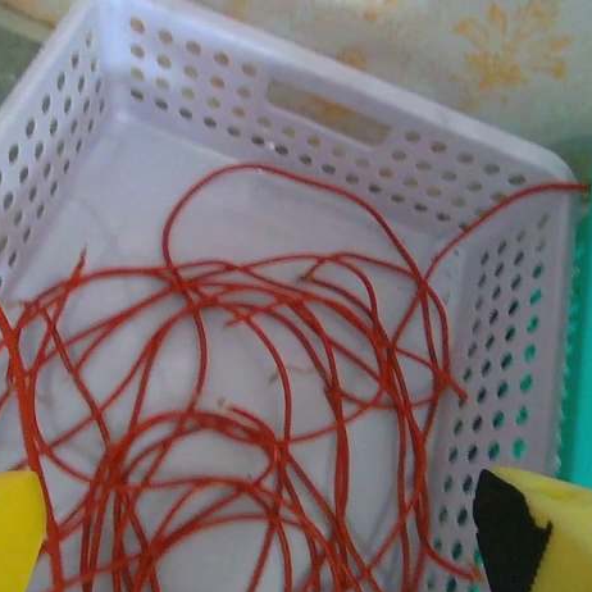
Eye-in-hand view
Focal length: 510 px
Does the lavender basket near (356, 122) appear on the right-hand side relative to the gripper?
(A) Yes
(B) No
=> A
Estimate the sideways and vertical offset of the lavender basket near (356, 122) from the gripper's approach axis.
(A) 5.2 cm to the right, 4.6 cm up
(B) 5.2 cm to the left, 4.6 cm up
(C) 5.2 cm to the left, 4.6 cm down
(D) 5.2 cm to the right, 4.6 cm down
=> A
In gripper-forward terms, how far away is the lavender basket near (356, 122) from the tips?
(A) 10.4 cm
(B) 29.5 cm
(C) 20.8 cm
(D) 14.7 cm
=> C
